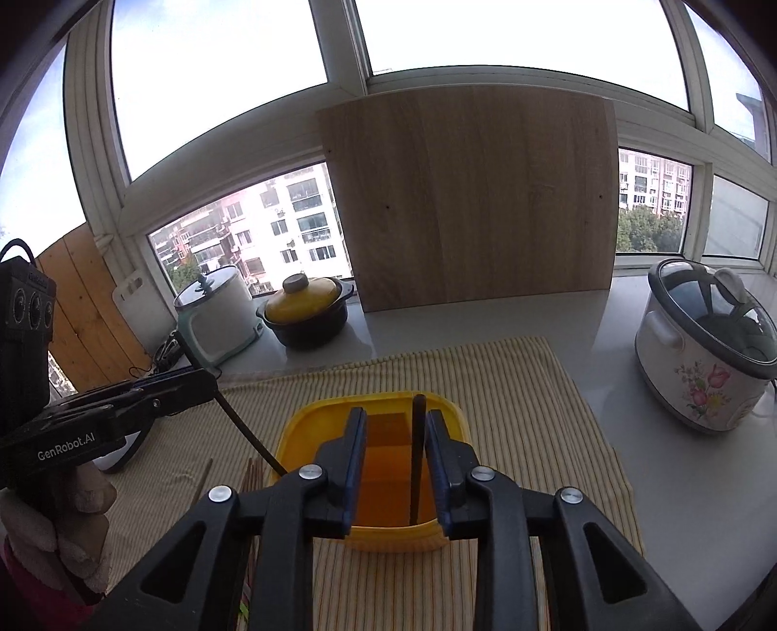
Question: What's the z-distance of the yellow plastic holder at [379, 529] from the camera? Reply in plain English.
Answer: It's roughly 152 mm from the lens.

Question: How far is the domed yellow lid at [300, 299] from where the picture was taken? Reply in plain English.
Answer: Roughly 507 mm from the viewpoint.

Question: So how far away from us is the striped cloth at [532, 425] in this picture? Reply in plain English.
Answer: The camera is 331 mm from the striped cloth at [532, 425].

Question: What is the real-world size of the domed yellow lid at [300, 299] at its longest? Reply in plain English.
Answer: I make the domed yellow lid at [300, 299] about 143 mm.

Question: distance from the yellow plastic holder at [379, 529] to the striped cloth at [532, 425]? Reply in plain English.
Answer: Looks like 257 mm.

